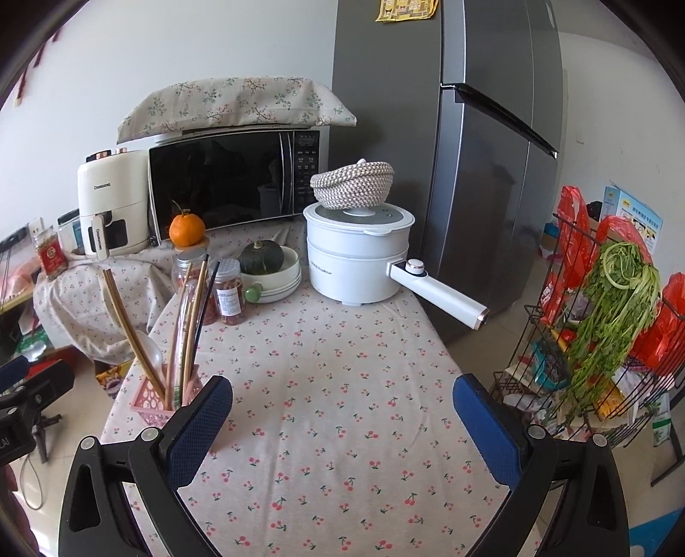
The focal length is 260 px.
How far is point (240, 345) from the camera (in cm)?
44.3
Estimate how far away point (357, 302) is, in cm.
55.1
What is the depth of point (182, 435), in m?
0.065
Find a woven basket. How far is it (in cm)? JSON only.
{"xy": [362, 184], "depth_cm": 46.0}
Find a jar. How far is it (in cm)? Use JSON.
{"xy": [229, 283], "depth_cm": 44.2}
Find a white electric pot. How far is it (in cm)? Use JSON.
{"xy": [355, 248], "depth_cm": 47.6}
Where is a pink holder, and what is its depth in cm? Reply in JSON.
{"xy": [144, 397], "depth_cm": 22.9}
